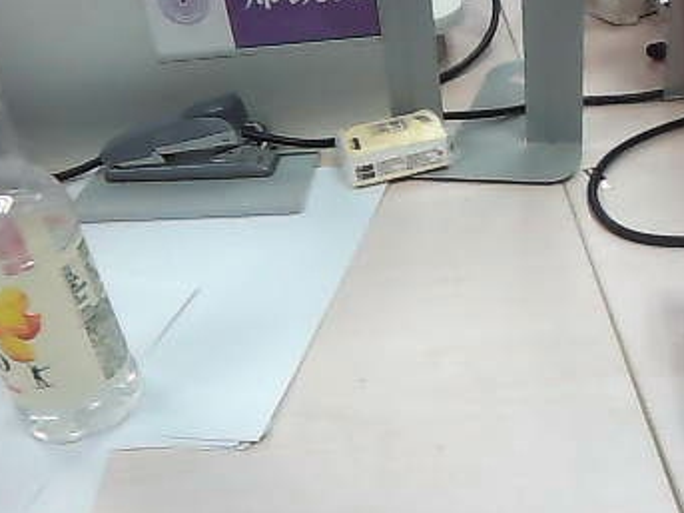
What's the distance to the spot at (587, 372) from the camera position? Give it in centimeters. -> 48.0
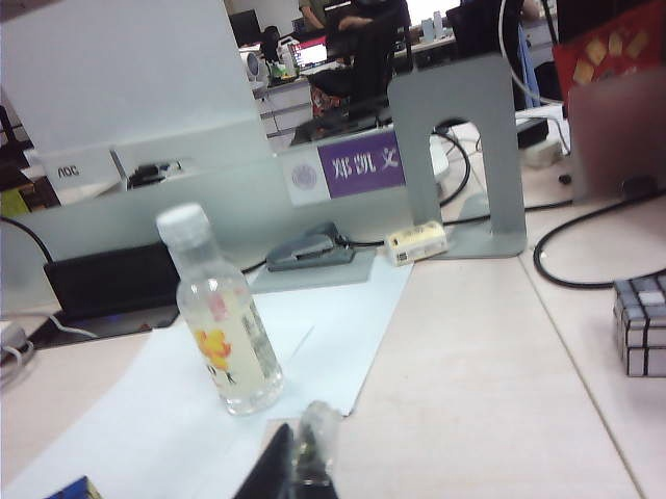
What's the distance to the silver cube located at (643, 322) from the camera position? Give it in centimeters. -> 36.3
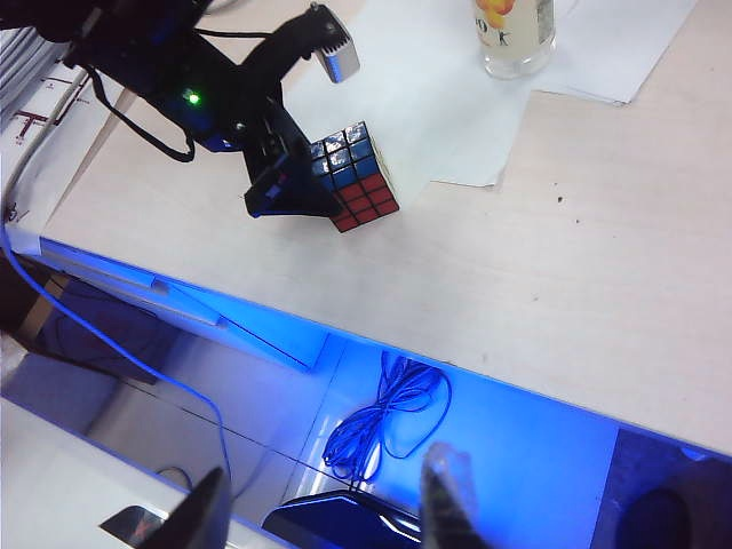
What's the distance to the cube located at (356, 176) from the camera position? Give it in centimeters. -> 40.7
